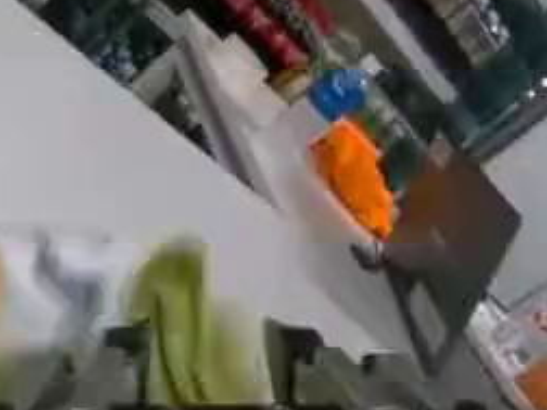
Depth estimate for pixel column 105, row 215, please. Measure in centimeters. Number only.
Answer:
48.5
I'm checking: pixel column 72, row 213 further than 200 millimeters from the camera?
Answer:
yes
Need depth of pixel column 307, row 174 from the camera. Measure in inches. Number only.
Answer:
48.9
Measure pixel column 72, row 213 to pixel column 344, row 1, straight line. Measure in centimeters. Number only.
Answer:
163.9
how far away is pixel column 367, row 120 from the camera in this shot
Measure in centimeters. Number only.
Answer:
191.5
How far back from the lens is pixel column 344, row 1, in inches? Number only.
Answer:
77.0
